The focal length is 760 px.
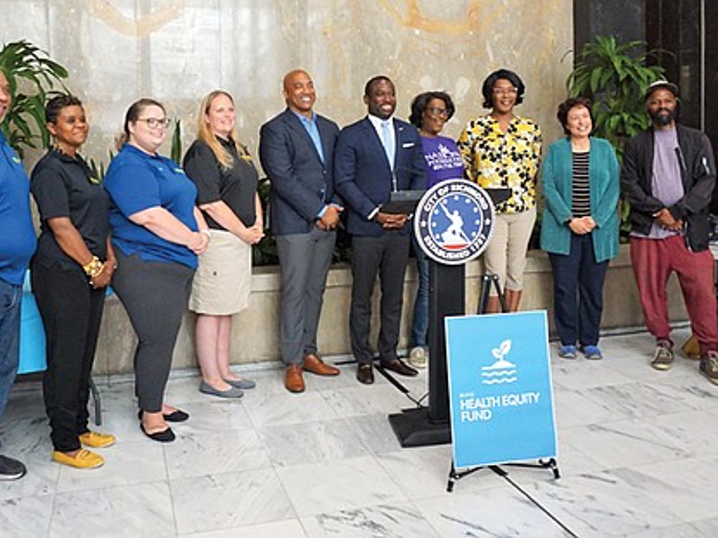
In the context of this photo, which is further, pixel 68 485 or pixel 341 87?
pixel 341 87

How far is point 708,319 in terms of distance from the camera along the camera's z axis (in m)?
4.71

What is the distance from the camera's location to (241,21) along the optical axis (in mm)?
5730

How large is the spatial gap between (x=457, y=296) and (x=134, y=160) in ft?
5.20

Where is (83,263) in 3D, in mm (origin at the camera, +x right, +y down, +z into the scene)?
(-1162, -22, 3141)

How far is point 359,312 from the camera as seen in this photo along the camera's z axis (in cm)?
456

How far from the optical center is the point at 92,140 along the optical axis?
212 inches

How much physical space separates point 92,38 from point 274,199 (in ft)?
6.88

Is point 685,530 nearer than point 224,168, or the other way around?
point 685,530

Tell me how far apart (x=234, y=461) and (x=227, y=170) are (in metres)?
1.53

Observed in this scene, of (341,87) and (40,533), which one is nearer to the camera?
(40,533)

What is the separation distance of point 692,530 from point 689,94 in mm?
5395

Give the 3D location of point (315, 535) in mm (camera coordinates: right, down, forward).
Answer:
(-152, 928, 2650)

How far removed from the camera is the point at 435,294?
3454mm

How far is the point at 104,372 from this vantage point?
463 cm

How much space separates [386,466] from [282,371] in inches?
65.5

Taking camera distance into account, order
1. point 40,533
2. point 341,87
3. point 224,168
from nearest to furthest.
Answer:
point 40,533 → point 224,168 → point 341,87

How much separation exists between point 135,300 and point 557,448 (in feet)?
6.59

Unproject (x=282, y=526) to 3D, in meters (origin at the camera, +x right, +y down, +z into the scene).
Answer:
(-0.27, 0.92, 2.72)

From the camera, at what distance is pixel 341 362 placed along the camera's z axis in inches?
198

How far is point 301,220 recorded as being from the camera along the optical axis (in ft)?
14.3

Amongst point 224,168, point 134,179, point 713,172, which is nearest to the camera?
point 134,179

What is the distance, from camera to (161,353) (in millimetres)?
3543
